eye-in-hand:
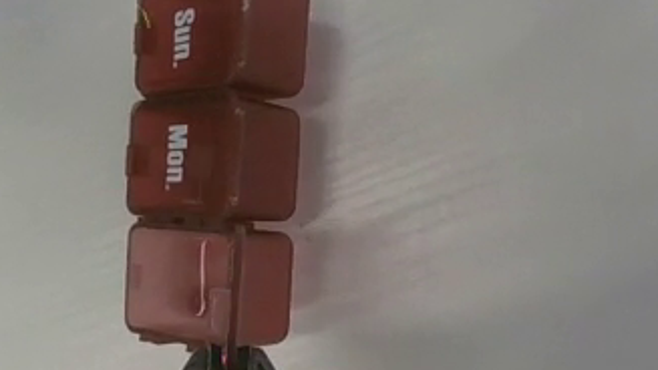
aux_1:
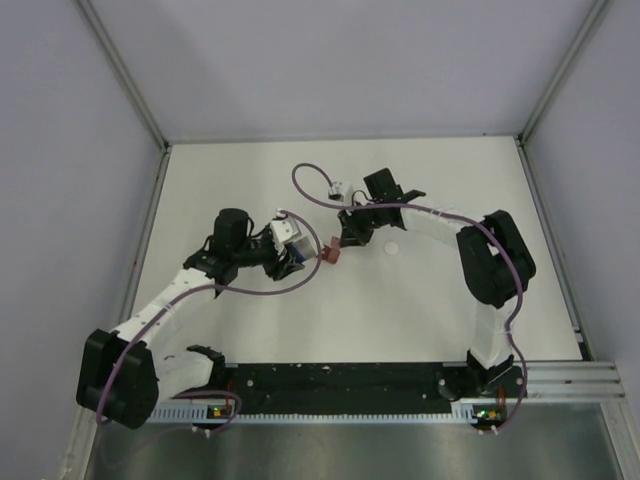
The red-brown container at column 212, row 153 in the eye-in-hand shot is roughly 3.8 cm across.
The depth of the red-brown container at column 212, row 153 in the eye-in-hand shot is 16.5 cm.
